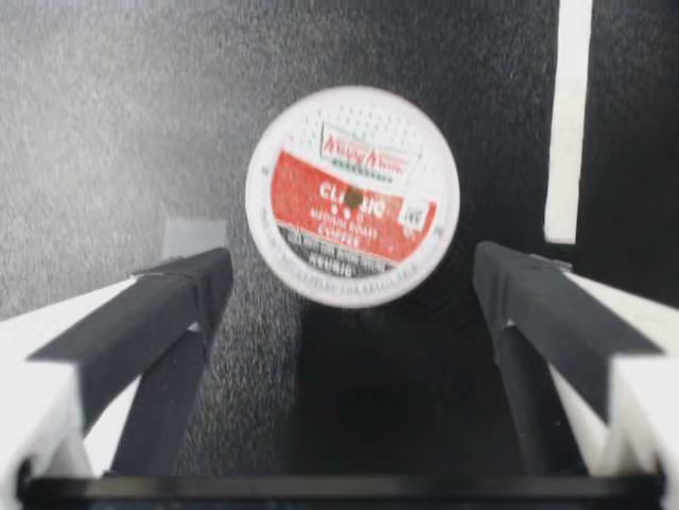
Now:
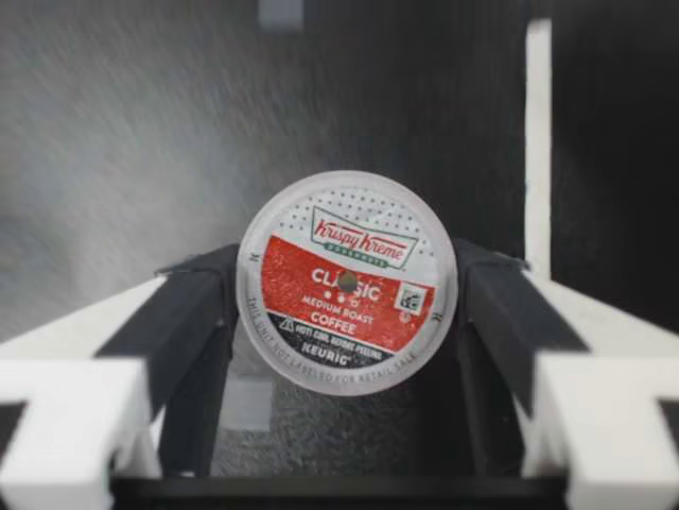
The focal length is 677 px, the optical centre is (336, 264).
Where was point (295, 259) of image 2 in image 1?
moved
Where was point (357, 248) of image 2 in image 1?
moved
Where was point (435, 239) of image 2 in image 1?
moved
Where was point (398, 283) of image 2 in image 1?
moved
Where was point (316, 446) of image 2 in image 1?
[282, 304]
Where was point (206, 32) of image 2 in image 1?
out of view
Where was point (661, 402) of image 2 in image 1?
out of view
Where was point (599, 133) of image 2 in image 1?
out of view
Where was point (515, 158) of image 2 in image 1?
out of view
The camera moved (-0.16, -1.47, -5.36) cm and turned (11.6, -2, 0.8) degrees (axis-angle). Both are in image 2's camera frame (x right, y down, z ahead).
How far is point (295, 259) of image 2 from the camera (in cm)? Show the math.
Match in image 1: it moved, so can't triangulate
Depth by eye ≈ 11.8 cm
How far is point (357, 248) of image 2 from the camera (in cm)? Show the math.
Match in image 1: it moved, so can't triangulate
Depth by eye ≈ 11.7 cm
